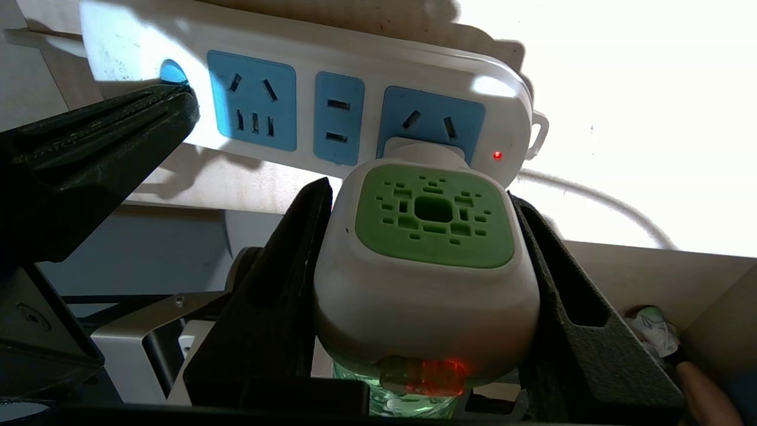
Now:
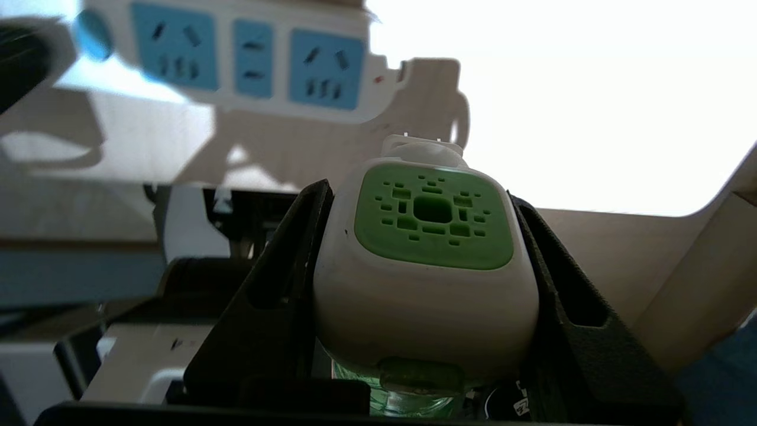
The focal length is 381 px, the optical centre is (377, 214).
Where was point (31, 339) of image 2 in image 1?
[123, 331]
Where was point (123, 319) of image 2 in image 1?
[200, 314]
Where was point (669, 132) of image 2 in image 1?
out of view
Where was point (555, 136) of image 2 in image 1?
[681, 176]
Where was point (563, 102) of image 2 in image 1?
[701, 140]
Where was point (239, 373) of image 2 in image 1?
on the gripper
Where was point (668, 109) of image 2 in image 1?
out of view
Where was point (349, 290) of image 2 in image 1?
moved
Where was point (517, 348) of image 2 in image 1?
on the gripper
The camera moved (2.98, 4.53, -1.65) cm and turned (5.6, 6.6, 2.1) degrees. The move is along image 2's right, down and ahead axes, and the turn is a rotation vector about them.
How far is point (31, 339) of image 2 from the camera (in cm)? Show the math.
In image 1: (123, 331)
Lens distortion: small
Corrected for the turn = (123, 331) rotated by (-5.6, -6.6, -2.1) degrees = (48, 398)
Parallax in y = 398 − 339 = 59 px
Pixels from centre = 398 − 214 = 184 px
Depth = (focal length × move down − pixels from centre × move ahead) ÷ parallax = (381 × 4.53 − 184 × (-1.65)) ÷ 59 = (1725.93 − (-303.6)) ÷ 59 = 2029.53 ÷ 59 = 34.4 cm
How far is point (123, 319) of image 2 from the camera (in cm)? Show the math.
In image 1: (200, 314)
Lens distortion: small
Corrected for the turn = (200, 314) rotated by (-5.6, -6.6, -2.1) degrees = (141, 371)
Parallax in y = 371 − 319 = 52 px
Pixels from centre = 371 − 214 = 157 px
Depth = (focal length × move down − pixels from centre × move ahead) ÷ parallax = (381 × 4.53 − 157 × (-1.65)) ÷ 52 = (1725.93 − (-259.05)) ÷ 52 = 1984.98 ÷ 52 = 38.2 cm
